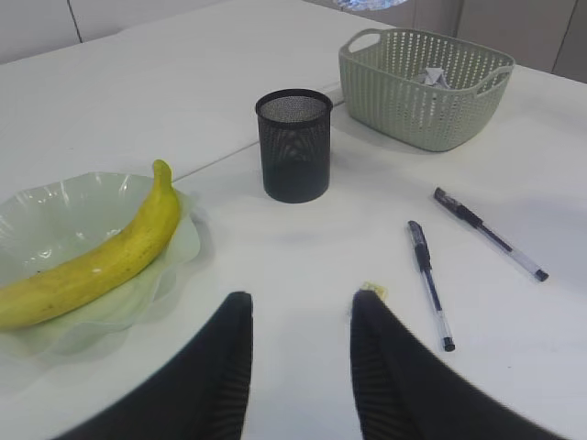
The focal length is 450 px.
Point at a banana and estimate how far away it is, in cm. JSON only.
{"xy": [33, 300], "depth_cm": 36.5}
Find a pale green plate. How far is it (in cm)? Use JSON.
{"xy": [51, 224], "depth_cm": 45.3}
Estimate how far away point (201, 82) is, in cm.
77.2
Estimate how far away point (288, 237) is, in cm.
46.7
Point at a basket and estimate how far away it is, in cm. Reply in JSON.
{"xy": [431, 118], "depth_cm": 54.5}
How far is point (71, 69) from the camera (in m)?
0.830
